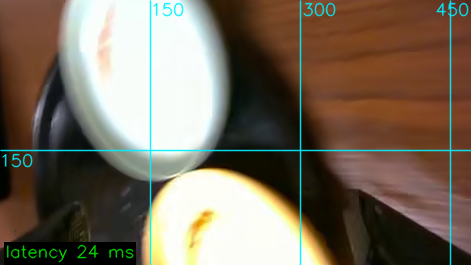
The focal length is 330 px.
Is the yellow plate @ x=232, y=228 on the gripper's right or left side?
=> Right
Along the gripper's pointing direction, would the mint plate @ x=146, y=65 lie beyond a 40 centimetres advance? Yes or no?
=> No
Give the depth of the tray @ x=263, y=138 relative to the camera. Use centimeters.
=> 24.2 centimetres
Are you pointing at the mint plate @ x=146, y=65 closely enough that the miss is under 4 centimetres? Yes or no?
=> No
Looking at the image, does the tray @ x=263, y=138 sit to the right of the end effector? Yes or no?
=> Yes
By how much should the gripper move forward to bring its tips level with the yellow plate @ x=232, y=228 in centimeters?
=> 12.3 centimetres
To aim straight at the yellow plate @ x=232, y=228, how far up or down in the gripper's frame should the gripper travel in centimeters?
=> Down by 12.5 centimetres
